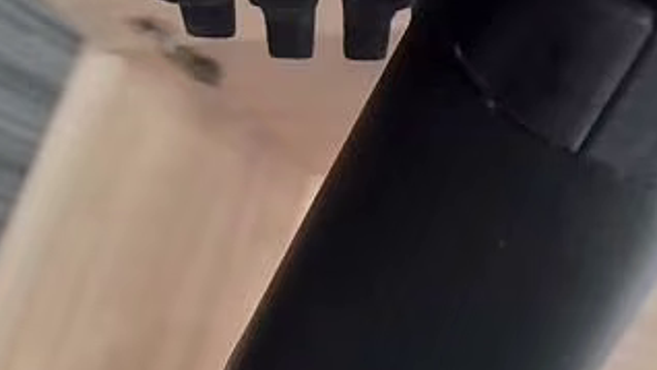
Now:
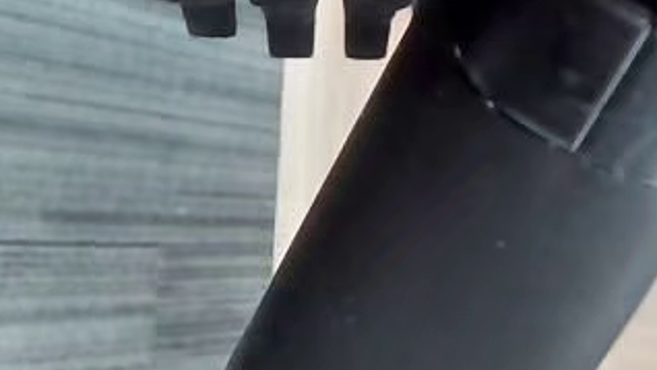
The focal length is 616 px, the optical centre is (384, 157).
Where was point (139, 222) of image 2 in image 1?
out of view
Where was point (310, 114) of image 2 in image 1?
[52, 193]
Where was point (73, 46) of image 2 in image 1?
out of view
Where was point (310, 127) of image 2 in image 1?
[48, 205]
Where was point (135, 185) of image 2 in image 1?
out of view
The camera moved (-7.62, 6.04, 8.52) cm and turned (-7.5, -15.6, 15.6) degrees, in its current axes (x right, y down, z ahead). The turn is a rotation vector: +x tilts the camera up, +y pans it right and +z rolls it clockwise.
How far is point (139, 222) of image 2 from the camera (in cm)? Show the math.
Same point in image 1: out of view, so can't triangulate
Estimated depth ≈ 57.8 cm
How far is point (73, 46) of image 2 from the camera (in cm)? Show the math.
Same point in image 1: out of view, so can't triangulate
Estimated depth ≈ 55.5 cm
